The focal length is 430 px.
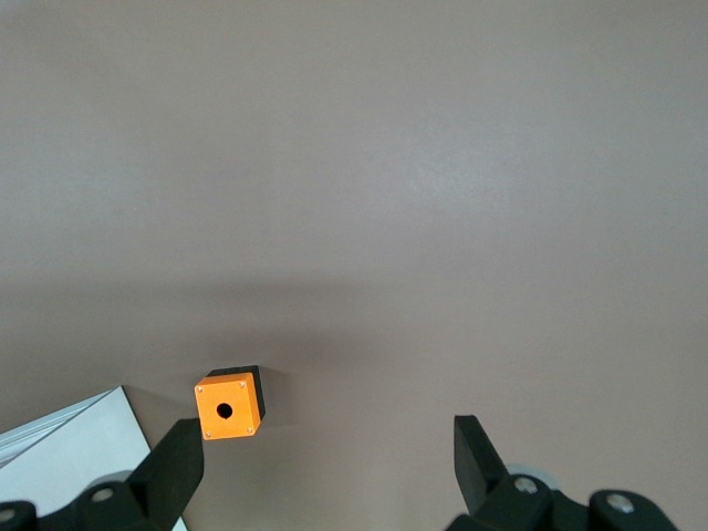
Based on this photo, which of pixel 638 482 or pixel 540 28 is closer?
pixel 540 28

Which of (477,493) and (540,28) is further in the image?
(540,28)

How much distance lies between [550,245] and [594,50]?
26.0cm

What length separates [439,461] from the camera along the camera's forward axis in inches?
25.01

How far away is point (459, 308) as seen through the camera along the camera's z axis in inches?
23.84

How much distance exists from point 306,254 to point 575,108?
16.24 inches

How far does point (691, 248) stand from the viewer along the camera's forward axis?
0.58 m

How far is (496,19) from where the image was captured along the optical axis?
55.6cm

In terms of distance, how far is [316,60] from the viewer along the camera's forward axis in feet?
1.88

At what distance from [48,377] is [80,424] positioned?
0.17m

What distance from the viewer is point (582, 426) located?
619 mm

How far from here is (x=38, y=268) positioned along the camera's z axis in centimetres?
62.4

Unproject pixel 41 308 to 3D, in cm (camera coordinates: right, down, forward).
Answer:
(-46.9, 6.1, 63.1)

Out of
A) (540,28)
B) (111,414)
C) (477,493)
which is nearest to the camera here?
(477,493)

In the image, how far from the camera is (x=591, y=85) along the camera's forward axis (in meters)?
0.56

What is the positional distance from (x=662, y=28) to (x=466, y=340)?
18.92 inches

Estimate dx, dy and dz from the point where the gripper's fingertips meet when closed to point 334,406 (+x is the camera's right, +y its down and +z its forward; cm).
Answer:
(-2.2, 14.6, 46.8)

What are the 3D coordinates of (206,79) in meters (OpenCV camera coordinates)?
(-0.206, -0.258, 0.582)

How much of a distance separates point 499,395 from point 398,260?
246mm

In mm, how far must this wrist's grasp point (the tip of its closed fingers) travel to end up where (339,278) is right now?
447

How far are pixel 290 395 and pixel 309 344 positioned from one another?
0.08m

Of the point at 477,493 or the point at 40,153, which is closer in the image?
the point at 477,493

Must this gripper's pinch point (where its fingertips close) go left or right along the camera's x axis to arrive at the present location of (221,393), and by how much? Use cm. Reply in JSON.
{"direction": "left", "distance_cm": 17.0}

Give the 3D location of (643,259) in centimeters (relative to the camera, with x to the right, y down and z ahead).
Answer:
(39.5, -1.1, 58.5)

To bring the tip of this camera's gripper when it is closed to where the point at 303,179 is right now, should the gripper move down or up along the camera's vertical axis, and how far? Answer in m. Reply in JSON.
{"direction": "up", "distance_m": 0.181}

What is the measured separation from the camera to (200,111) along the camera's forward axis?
588 millimetres

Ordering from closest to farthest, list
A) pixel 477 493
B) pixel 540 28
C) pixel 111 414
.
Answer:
pixel 477 493, pixel 540 28, pixel 111 414
